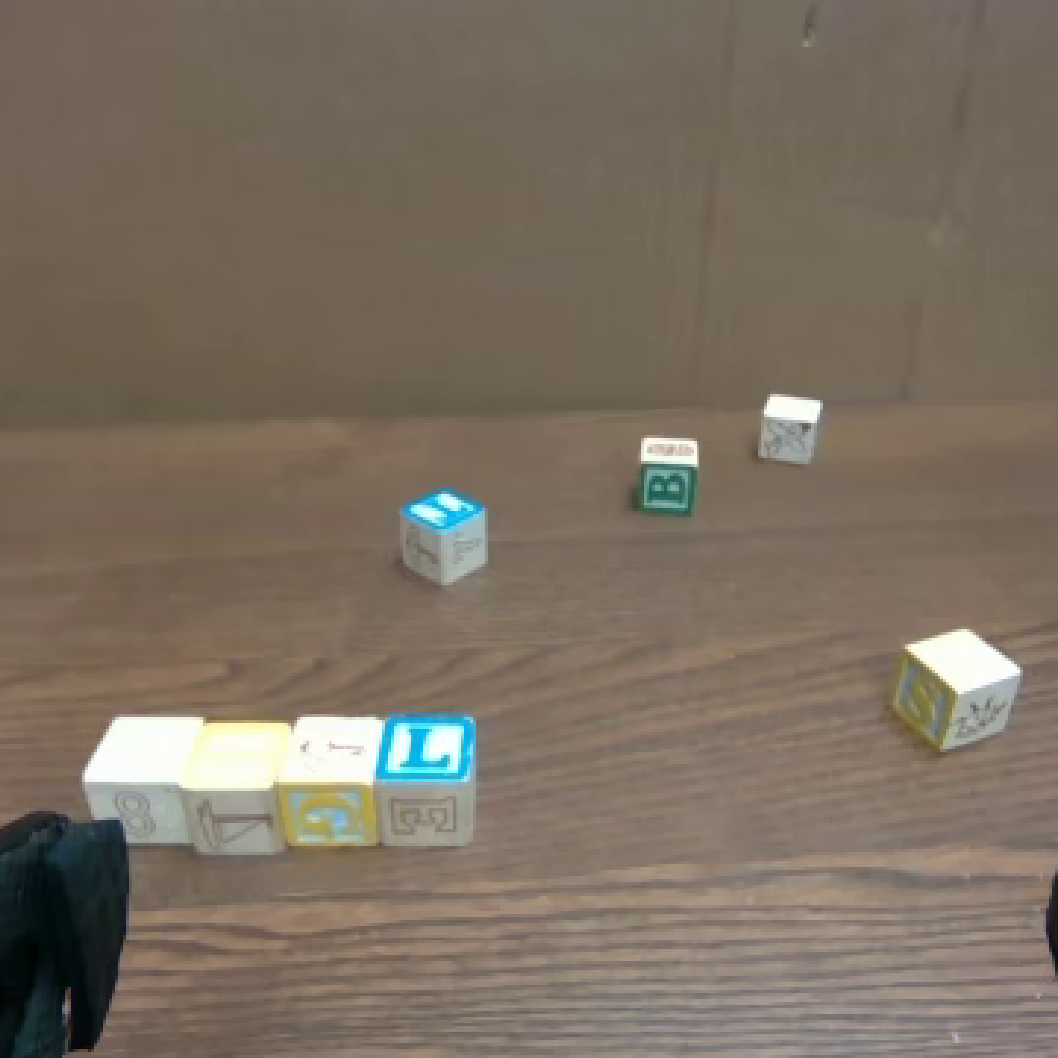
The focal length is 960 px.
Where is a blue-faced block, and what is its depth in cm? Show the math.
Pixel: (424, 759)
Endpoints: (427, 715), (427, 844)
Apparent span = 844 - 715 = 129 px
True span: about 4.1 cm
Depth = focal length * true span / apparent span = 960 * 4.1 / 129 = 30.5 cm
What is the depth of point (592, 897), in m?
0.292
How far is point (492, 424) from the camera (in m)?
0.601
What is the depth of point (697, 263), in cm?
57.4
